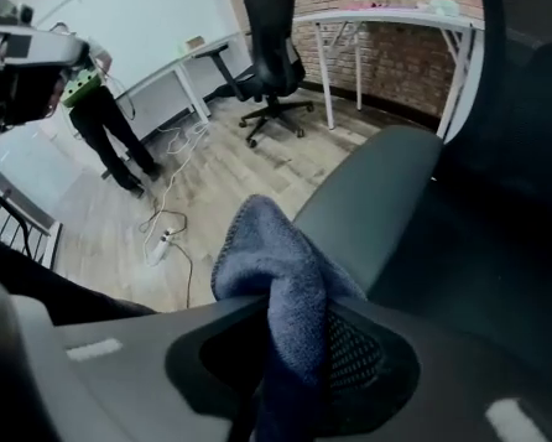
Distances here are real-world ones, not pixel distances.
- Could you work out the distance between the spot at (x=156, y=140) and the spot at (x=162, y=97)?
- That's roughly 570 millimetres.
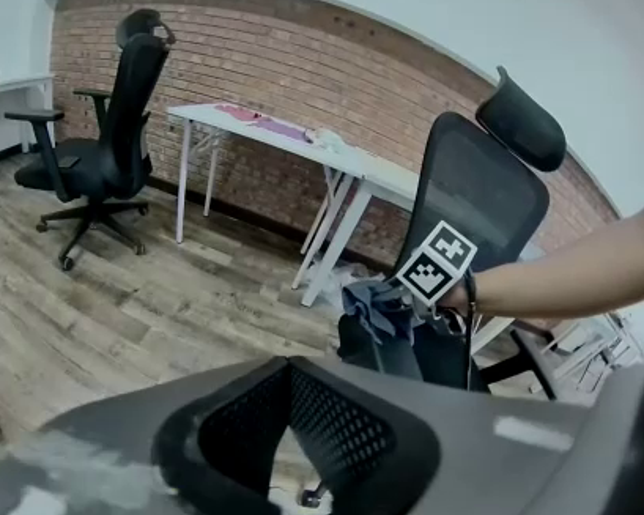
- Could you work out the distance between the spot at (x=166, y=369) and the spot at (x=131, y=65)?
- That's roughly 1072 millimetres.
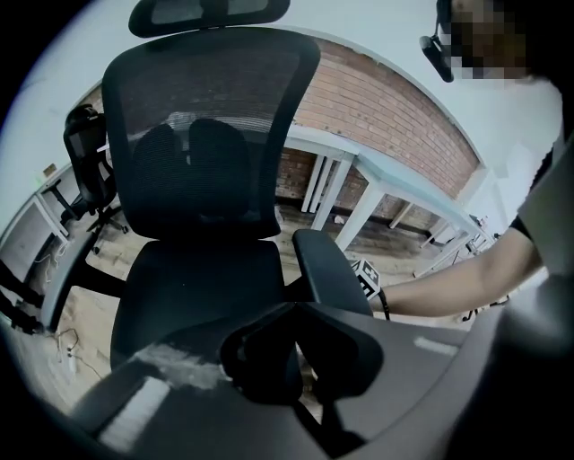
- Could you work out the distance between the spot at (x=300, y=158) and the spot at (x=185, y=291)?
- That's roughly 1140 millimetres.
